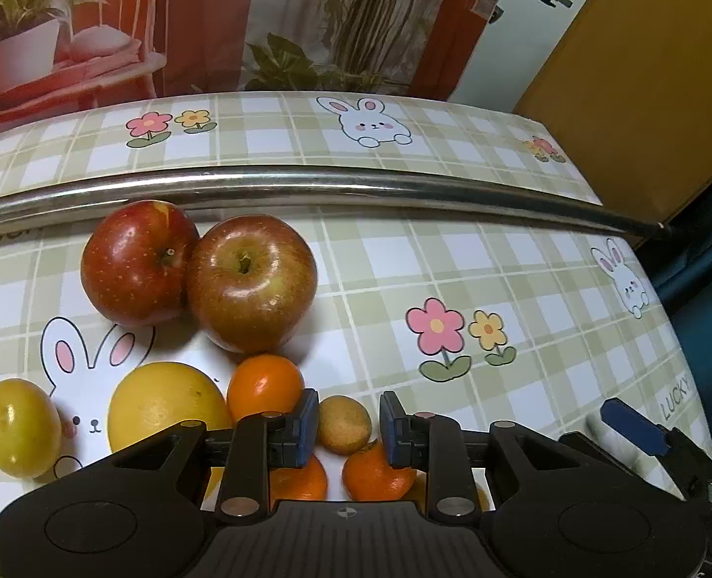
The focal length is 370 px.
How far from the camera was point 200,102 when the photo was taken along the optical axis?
0.906 ft

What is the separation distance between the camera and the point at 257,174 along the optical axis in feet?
0.677

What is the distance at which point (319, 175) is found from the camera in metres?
0.219

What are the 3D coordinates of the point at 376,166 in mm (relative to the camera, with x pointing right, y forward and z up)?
(17, 282, 100)

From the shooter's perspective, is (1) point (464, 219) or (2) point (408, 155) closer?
(1) point (464, 219)

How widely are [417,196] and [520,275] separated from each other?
104 millimetres

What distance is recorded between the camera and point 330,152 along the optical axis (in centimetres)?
27.7

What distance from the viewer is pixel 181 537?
0.044 meters

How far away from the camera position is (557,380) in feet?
0.748

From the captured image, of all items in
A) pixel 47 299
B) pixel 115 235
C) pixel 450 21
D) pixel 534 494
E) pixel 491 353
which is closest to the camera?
pixel 534 494

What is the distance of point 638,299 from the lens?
12.39 inches

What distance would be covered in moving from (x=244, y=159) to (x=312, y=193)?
71 millimetres

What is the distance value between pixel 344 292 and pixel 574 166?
0.417 meters

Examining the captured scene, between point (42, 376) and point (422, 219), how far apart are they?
269 mm

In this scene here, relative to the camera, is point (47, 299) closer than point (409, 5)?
Yes

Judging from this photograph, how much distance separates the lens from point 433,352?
211mm

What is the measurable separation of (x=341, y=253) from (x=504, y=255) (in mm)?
136

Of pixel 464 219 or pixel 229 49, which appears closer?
pixel 464 219

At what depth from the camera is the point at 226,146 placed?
25.1 cm

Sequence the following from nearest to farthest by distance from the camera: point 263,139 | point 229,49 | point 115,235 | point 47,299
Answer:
point 115,235 → point 47,299 → point 263,139 → point 229,49

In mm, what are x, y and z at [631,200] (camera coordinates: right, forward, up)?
(429, 431, 144)

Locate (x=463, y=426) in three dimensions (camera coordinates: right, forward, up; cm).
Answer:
(6.3, 19.2, -7.9)

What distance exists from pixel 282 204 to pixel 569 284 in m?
0.249
